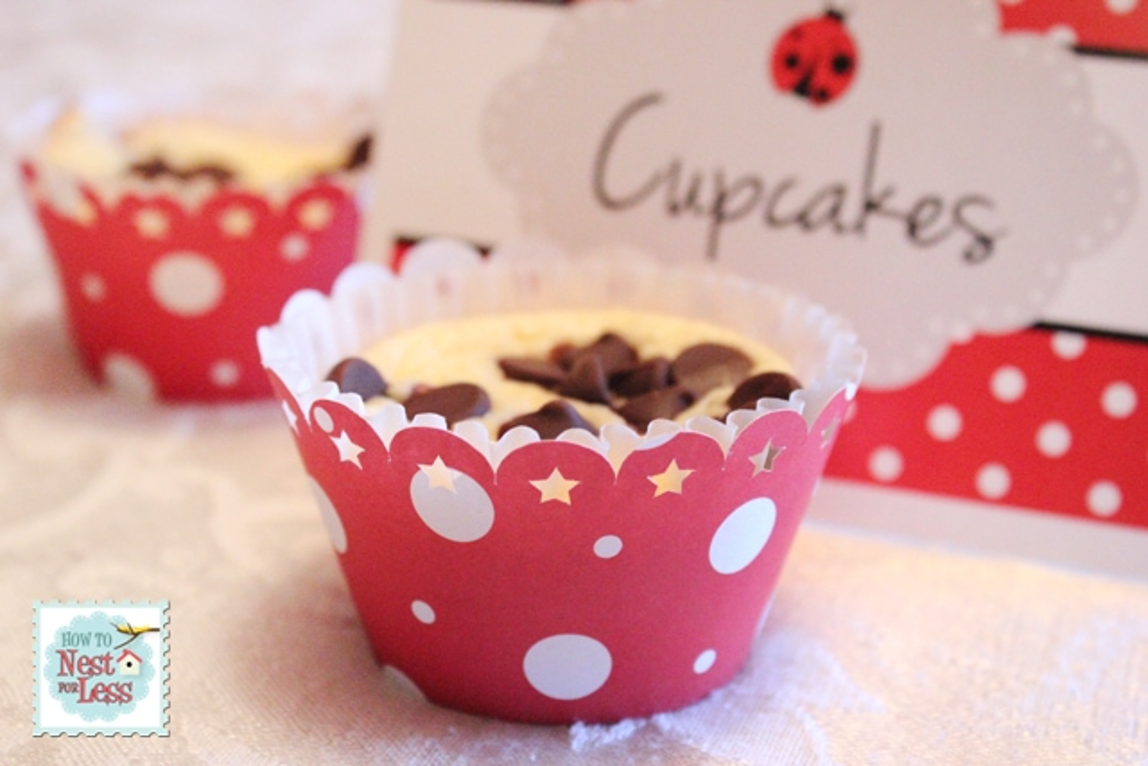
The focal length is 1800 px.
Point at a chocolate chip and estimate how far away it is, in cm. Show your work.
Location: (549, 420)
Edges: (503, 424), (583, 418)
Apparent size = √((583 − 503)² + (424 − 418)²) = 80 px
Actual size ≈ 1.1 cm
Distance = focal length × actual size / apparent size = 1800 × 1.1 / 80 = 24.8 cm
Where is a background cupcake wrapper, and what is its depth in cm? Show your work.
Location: (182, 268)
Edges: (52, 257), (336, 275)
Apparent size = √((336 − 52)² + (275 − 257)²) = 285 px
Actual size ≈ 5.4 cm
Distance = focal length × actual size / apparent size = 1800 × 5.4 / 285 = 34.1 cm
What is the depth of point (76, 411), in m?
0.342
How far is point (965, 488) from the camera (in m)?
0.304
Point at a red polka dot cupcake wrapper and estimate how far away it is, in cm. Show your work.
Location: (560, 512)
Edges: (307, 463), (797, 528)
Apparent size = √((797 − 307)² + (528 − 463)²) = 494 px
Actual size ≈ 6.8 cm
Distance = focal length × actual size / apparent size = 1800 × 6.8 / 494 = 24.8 cm
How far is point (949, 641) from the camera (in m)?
0.278
